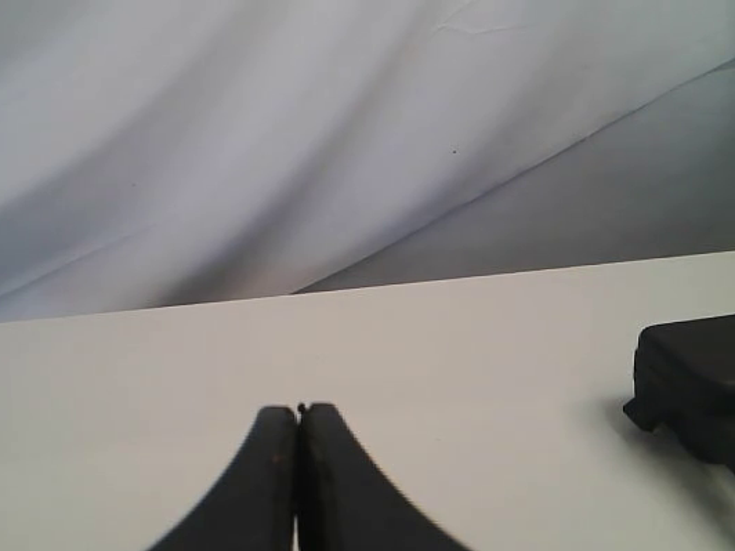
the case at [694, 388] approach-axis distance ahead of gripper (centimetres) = 26
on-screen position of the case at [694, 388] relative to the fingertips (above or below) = above
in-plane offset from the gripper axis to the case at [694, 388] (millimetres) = right by 232, down by 116
